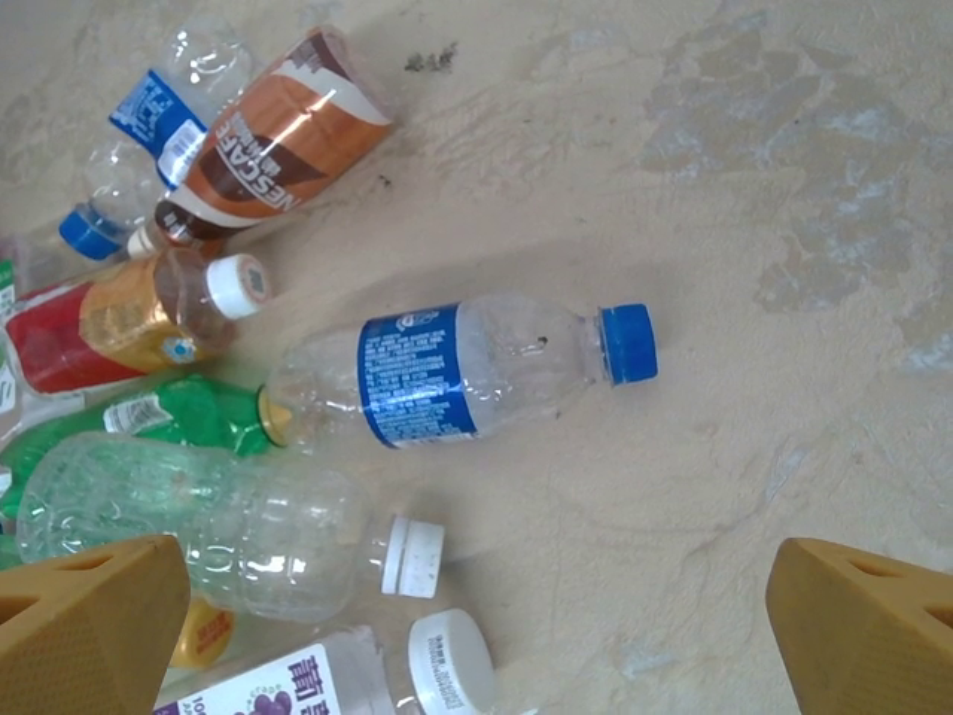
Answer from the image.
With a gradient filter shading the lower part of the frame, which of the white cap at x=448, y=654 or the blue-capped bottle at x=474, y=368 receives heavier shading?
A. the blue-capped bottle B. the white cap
B
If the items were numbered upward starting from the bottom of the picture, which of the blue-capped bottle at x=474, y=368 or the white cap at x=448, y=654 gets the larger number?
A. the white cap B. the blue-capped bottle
B
